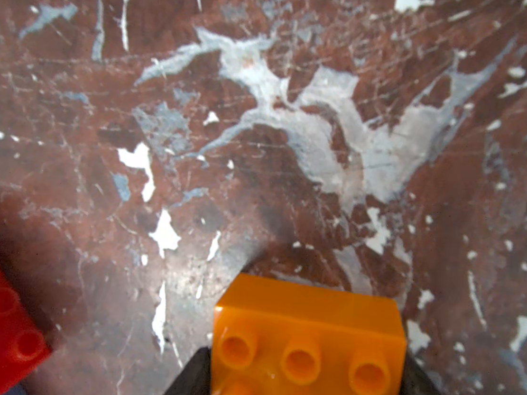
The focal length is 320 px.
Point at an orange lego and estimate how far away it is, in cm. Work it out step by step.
Location: (310, 348)
Edge pixels: (212, 352), (399, 384)
Apparent size = √((399 - 212)² + (384 - 352)²) = 190 px
Actual size ≈ 4.6 cm
Depth = focal length · actual size / apparent size = 320 · 4.6 / 190 = 7.7 cm
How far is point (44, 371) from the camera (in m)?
0.12
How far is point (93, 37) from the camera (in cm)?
9.7
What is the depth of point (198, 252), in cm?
10.2
